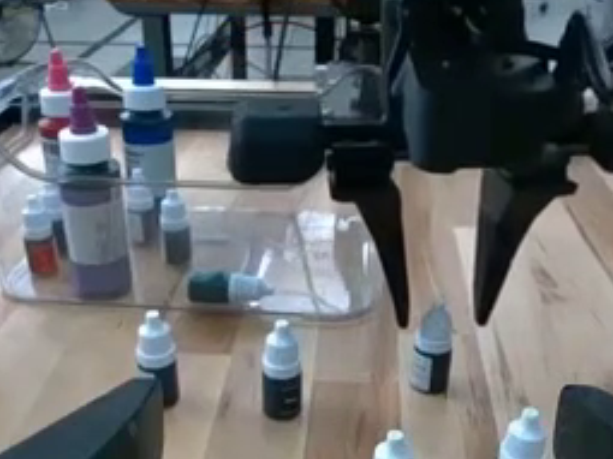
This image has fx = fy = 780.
Seen from the camera, the point at (385, 308) lies at a depth of 45.5 cm.
The point at (378, 361) lies at roughly 40.5 cm from the camera.
Relative to the camera, the point at (99, 234) sits at a depth of 44.1 cm.
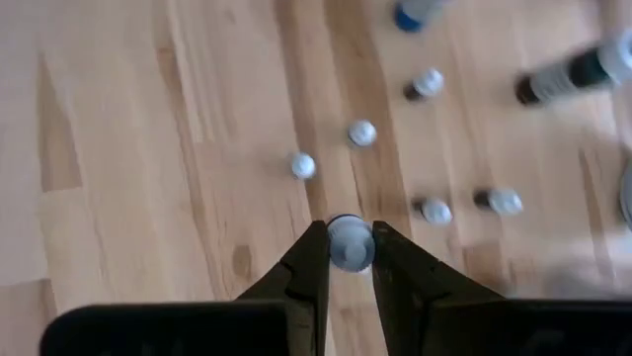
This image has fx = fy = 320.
Seen from the camera, the point at (416, 32) lies at a depth of 29.4 cm.
The point at (227, 189) lies at roughly 27.8 cm from the camera.
Relative to the camera, the point at (303, 167) sits at a depth of 25.2 cm.
